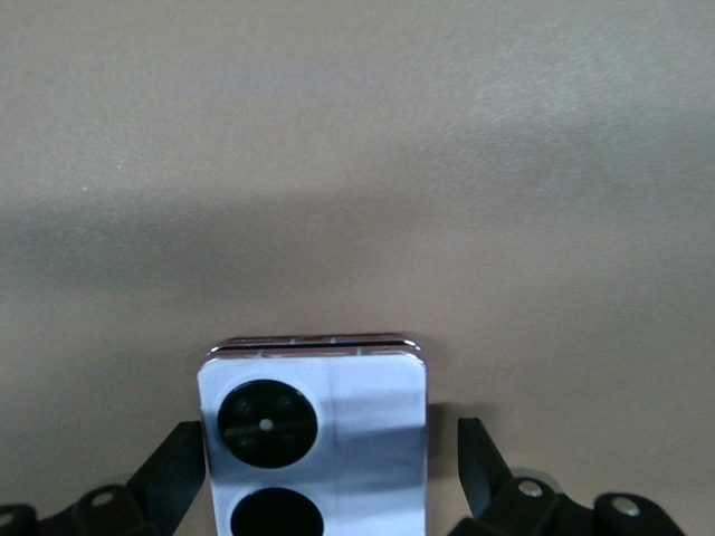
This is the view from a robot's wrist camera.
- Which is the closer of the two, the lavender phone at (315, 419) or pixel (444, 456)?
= lavender phone at (315, 419)
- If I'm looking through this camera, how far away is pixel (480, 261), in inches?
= 5.8
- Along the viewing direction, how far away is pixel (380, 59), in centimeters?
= 13.3
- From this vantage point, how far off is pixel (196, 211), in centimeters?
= 14.4
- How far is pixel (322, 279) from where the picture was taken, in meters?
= 0.149
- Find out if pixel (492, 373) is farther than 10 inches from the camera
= No.
